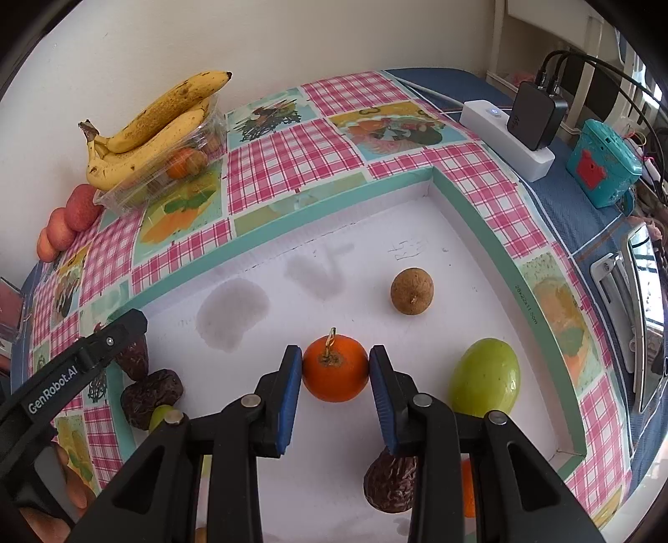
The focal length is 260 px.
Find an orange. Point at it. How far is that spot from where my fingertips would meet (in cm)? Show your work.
Where the fingertips would meet: at (335, 357), depth ~ 12.9 cm
Orange: at (335, 372), depth ~ 11.1 cm
Forward = object depth - fingertip depth = 11.1 - 12.9 = -1.8 cm
Right of the fingertips ~ 0.0 cm
Down from the fingertips ~ 0.2 cm
Distance = sqrt(forward**2 + right**2 + down**2) = sqrt((-1.8)**2 + 0.0**2 + 0.2**2) = 1.8 cm
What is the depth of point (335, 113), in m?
0.253
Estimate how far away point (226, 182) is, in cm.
21.7
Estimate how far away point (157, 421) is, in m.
0.111
